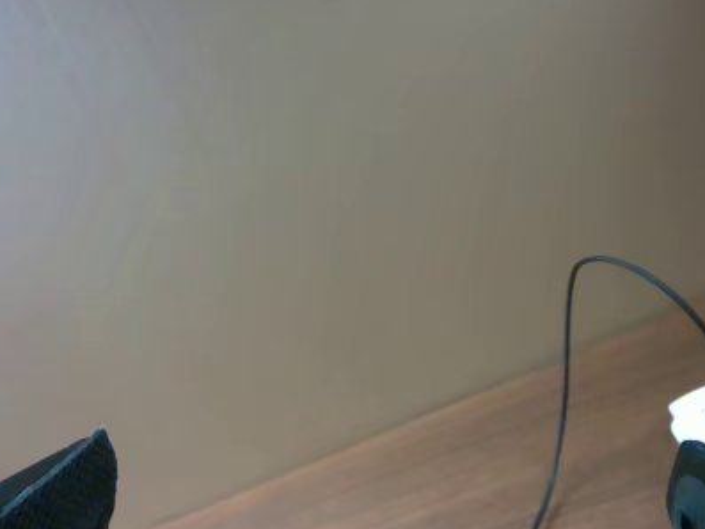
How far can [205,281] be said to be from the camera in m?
0.67

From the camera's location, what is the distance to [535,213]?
58.4 cm

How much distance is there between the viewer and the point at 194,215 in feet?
2.12

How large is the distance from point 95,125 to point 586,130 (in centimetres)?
51.7

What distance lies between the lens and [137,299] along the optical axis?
68.6 centimetres

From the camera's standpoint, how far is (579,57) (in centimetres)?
53.8

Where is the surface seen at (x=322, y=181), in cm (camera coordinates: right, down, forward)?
(-3.1, -8.7, 61.2)

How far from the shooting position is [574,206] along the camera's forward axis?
575 mm

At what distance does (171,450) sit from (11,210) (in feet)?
1.12

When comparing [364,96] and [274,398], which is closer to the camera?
[364,96]

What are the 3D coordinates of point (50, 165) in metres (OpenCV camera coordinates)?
(-0.334, -0.110, 0.659)

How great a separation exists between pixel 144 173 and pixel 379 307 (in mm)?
296

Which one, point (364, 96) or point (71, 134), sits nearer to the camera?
point (364, 96)

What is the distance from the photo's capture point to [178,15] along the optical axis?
590 millimetres

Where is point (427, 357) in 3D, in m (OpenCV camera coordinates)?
(0.085, 0.105, 0.646)

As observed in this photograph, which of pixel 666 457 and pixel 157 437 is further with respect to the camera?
pixel 157 437

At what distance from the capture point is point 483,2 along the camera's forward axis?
539 mm

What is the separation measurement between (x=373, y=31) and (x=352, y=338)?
0.33 m

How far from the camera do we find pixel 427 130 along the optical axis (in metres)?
0.58

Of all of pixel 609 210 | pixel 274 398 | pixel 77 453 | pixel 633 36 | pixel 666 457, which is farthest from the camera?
pixel 274 398

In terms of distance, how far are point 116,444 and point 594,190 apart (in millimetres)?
646

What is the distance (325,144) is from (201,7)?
0.18m

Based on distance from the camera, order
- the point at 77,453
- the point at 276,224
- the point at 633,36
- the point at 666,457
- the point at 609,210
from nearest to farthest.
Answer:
1. the point at 77,453
2. the point at 666,457
3. the point at 633,36
4. the point at 609,210
5. the point at 276,224
